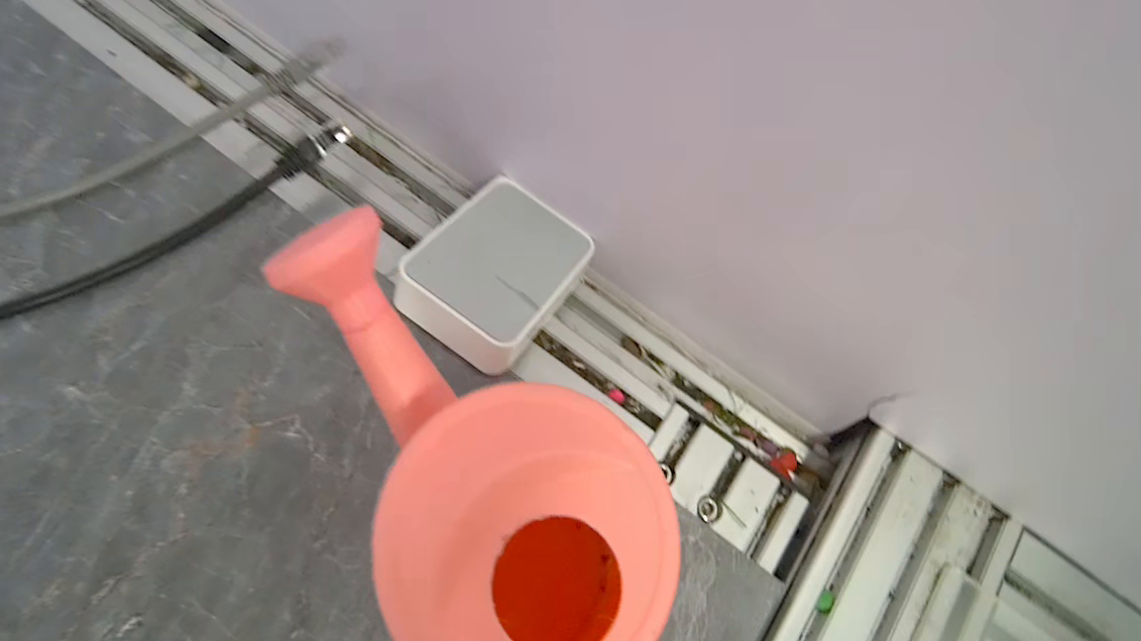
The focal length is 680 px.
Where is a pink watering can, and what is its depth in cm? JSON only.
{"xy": [527, 520], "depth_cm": 20.9}
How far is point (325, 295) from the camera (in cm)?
22.8
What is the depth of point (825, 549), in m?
0.344
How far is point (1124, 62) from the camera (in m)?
0.176
